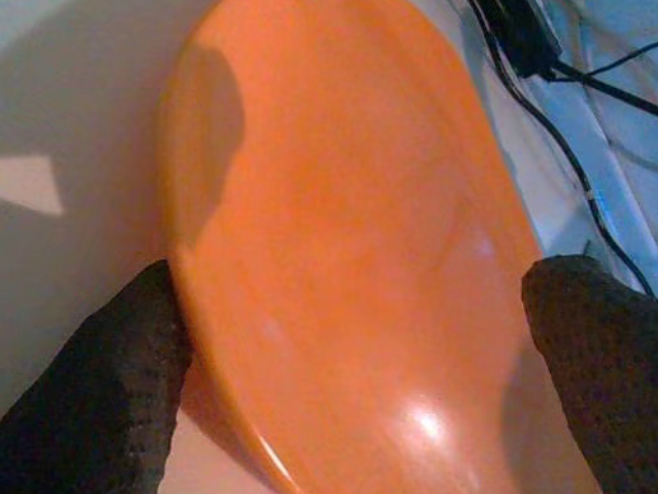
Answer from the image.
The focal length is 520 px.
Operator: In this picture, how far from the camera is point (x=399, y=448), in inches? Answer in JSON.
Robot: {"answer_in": 5}
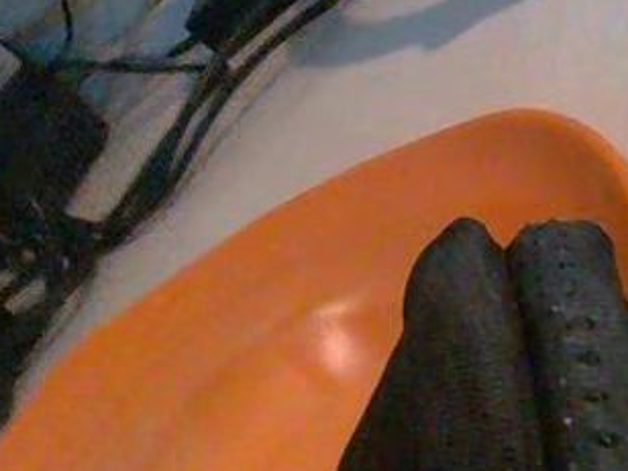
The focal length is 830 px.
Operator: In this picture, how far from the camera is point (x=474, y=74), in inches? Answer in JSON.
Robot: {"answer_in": 10}
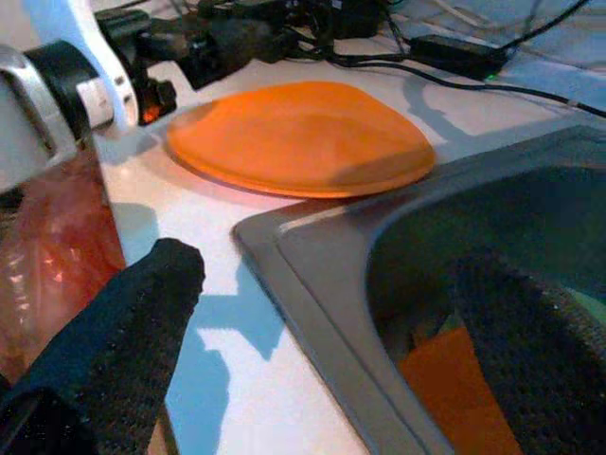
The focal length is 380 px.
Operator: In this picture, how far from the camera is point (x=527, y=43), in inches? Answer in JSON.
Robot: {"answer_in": 19}
